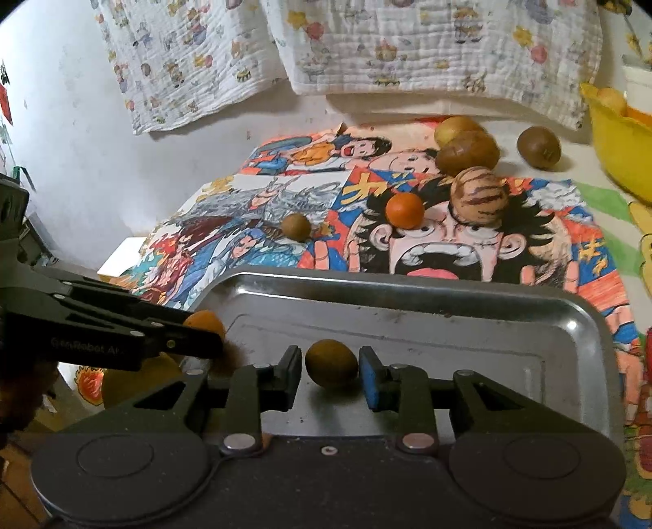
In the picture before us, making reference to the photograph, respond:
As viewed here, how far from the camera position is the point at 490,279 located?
0.198m

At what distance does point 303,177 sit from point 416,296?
0.867 feet

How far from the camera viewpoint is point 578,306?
0.138 metres

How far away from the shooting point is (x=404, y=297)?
0.643 ft

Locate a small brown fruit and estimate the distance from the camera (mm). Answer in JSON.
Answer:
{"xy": [296, 226], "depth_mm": 275}

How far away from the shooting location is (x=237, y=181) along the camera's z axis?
425mm

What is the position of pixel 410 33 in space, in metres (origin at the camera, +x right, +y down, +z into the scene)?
(0.107, -0.332, 0.296)

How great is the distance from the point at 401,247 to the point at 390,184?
0.356 ft

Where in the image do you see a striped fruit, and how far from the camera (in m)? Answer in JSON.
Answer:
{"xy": [480, 195], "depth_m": 0.213}

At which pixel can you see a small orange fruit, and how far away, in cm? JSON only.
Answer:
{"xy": [404, 210], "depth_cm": 24.9}

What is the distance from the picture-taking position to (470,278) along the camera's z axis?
0.204m

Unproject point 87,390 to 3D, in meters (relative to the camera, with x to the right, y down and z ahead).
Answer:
(-0.225, 0.102, 0.203)

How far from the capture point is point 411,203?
0.248 m

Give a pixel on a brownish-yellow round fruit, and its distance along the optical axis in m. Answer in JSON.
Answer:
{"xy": [331, 363], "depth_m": 0.145}

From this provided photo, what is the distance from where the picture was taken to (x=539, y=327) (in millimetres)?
152

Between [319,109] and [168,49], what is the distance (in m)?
0.366

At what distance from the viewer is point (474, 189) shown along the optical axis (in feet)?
0.705

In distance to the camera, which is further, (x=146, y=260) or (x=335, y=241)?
(x=146, y=260)

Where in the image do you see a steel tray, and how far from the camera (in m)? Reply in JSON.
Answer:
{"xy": [590, 325], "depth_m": 0.127}

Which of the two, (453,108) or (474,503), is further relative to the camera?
(453,108)

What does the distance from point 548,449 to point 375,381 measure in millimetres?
67

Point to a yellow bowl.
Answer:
[615, 134]

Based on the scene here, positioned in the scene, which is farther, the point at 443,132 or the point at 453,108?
the point at 453,108
